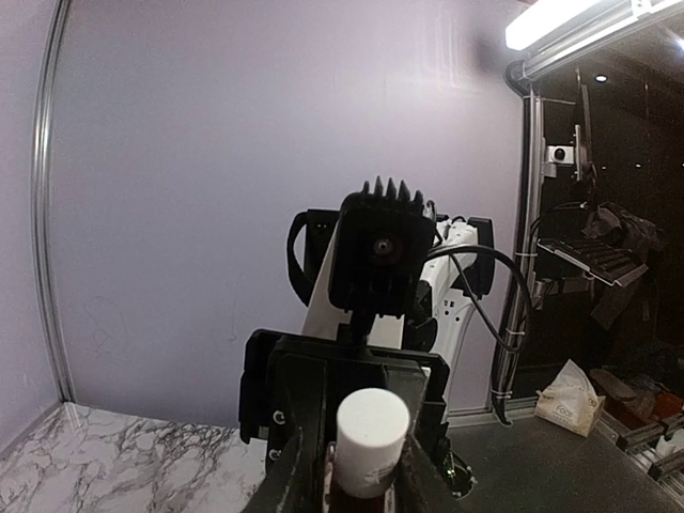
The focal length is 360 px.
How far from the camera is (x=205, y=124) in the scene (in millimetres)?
593

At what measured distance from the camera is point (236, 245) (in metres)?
0.64

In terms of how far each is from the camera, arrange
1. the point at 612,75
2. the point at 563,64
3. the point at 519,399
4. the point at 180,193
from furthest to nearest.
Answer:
1. the point at 612,75
2. the point at 519,399
3. the point at 180,193
4. the point at 563,64

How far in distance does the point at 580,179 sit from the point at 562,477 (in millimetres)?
555

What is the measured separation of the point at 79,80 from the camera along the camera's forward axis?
547mm

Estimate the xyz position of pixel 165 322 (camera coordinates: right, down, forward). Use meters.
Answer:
(-0.368, 0.117, 0.654)

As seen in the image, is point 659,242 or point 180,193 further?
point 659,242

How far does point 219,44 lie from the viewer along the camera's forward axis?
0.57 meters

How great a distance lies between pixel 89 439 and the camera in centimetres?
51.5

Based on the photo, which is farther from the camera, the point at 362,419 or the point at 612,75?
the point at 612,75

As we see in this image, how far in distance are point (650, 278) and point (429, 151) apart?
1247 millimetres

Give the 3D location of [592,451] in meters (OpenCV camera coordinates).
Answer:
(0.489, 0.377, 0.543)

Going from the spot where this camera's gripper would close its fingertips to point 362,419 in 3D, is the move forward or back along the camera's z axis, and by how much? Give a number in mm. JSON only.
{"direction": "back", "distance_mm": 20}

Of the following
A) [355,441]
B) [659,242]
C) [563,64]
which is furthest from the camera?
[659,242]

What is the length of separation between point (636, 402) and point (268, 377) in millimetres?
1401

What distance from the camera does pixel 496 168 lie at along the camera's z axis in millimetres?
646

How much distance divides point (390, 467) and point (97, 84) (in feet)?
2.70

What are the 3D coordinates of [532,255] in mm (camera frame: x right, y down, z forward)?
(368, -16, 659)

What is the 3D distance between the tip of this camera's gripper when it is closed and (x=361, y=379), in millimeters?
60

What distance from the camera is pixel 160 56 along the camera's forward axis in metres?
0.56

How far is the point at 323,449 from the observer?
0.11 metres

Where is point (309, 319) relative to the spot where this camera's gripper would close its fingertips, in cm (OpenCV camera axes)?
(-2.1, -2.6, 8.5)

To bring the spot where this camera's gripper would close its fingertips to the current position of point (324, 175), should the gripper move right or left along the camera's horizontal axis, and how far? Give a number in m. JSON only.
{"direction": "left", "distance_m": 0.044}

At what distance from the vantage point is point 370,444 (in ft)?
0.23

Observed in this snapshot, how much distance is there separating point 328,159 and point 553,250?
452mm

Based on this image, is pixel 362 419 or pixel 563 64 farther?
pixel 563 64

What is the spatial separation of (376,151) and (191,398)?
62.5 cm
